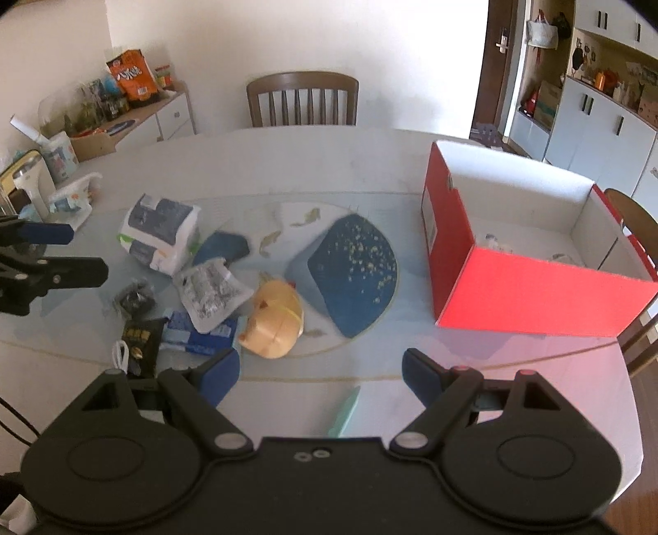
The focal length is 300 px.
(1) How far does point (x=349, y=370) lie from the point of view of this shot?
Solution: 10.2 inches
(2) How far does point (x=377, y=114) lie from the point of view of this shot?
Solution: 46.7 inches
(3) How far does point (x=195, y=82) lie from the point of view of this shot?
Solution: 40.9 inches
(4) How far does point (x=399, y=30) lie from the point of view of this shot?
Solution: 34.9 inches
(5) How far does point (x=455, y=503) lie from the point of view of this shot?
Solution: 1.5 inches
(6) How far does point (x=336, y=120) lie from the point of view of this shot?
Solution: 45.5 inches
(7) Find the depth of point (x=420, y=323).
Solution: 11.4 inches
